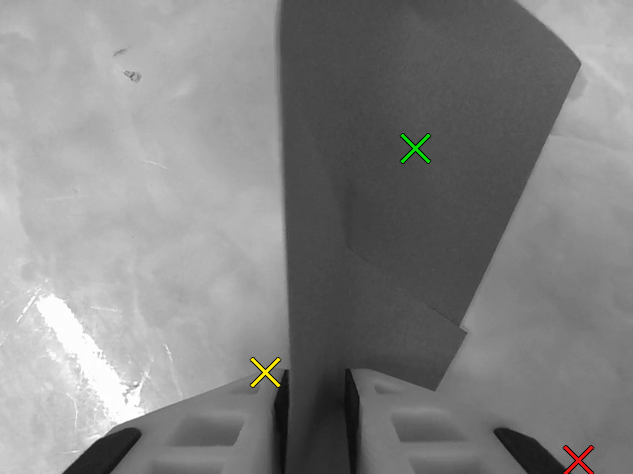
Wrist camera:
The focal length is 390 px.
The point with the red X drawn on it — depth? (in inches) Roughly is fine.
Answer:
4in
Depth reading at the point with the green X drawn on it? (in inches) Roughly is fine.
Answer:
5in
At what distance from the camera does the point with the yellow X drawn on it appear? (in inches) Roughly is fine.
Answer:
3in
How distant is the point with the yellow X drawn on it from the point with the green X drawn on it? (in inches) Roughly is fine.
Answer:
3in
